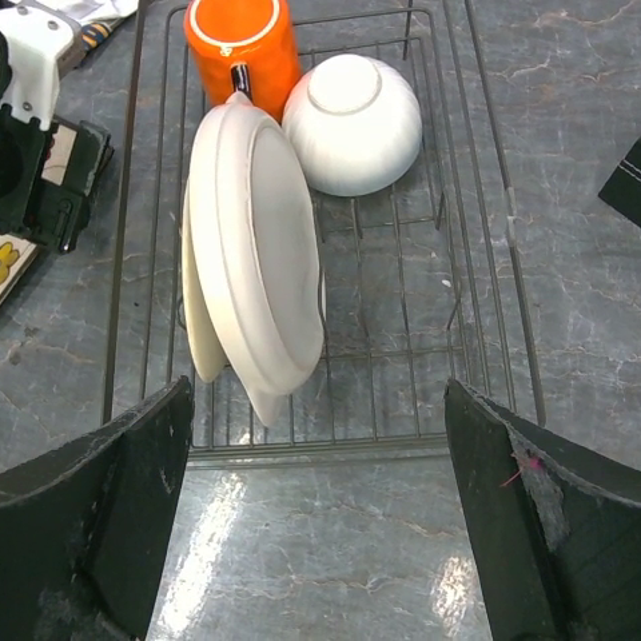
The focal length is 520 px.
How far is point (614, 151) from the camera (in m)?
0.446
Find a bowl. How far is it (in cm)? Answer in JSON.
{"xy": [351, 120], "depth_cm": 38.8}
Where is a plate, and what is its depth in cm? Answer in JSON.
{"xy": [251, 203], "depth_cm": 26.5}
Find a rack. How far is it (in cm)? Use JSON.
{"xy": [426, 307], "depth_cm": 42.0}
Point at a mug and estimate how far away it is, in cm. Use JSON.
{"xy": [230, 34], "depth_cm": 39.2}
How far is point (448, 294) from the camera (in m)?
0.422
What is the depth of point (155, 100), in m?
0.520
